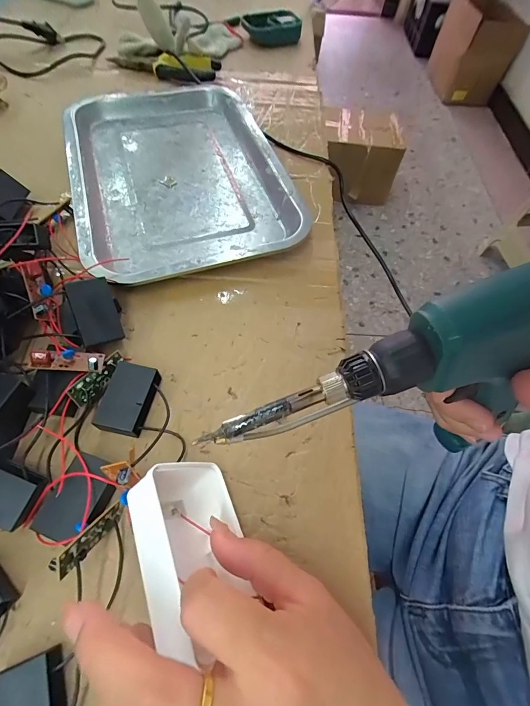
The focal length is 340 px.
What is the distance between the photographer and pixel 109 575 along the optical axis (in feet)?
0.642

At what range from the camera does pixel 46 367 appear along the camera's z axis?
226mm

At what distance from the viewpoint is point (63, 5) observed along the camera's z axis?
58.7 centimetres

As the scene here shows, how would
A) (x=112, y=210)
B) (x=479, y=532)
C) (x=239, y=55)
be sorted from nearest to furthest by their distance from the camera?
(x=479, y=532) → (x=112, y=210) → (x=239, y=55)

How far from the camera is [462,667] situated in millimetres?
285

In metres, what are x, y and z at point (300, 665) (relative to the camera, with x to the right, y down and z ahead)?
(0.013, 0.112, 0.121)

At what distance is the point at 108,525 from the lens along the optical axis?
0.199 meters

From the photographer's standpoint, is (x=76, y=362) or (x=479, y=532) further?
(x=479, y=532)

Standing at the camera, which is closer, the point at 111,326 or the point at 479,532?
the point at 111,326

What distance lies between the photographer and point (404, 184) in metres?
1.752

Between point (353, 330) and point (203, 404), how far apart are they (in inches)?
42.92

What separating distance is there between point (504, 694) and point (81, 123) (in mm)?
662

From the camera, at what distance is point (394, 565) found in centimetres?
37.9

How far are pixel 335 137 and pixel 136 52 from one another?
1196mm

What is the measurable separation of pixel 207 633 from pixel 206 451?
0.386 ft

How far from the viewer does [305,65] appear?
1.744 feet

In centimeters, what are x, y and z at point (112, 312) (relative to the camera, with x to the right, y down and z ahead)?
(-11.5, -3.1, 25.6)

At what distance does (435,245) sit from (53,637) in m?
1.762

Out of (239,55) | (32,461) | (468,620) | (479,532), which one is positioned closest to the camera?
(32,461)

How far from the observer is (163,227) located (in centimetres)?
33.2

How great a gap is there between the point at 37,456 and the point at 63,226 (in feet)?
0.716

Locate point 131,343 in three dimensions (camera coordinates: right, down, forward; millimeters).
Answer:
(-107, -8, 271)

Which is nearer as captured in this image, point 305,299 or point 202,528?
point 202,528
